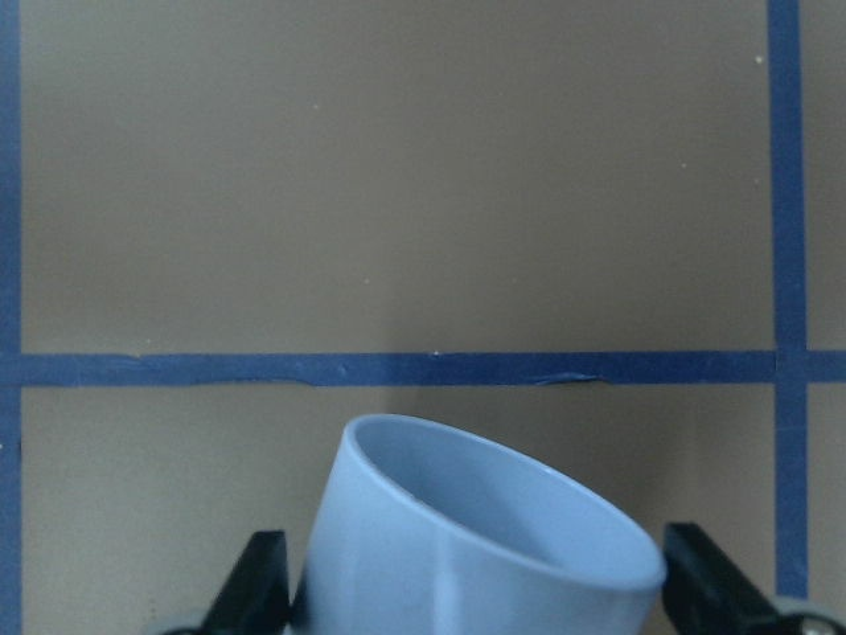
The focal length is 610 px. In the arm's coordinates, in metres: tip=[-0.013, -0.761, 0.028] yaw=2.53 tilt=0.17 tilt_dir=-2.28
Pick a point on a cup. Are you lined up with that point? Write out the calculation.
Cup: at (463, 529)
Spot straight below the gripper: (471, 540)
Error right in the picture ≈ -0.004 m
Error up in the picture ≈ 0.014 m
Picture right, in the arm's axes = (cos(yaw), sin(yaw)) = (cos(2.53), sin(2.53)) = (-0.819, 0.574)
Picture up, in the arm's axes = (-sin(yaw), cos(yaw)) = (-0.574, -0.819)
Move = error right * picture right + error up * picture up = -0.004 * (-0.819, 0.574) + 0.014 * (-0.574, -0.819) = (-0.005, -0.014) m
New position = tip + move = (-0.013, -0.761) + (-0.005, -0.014) = (-0.018, -0.775) m
Length of the move = sqrt((-0.005)^2 + (-0.014)^2) = 0.015 m
Lined up (within 0.02 m)? 0.015 < 0.02, so yes
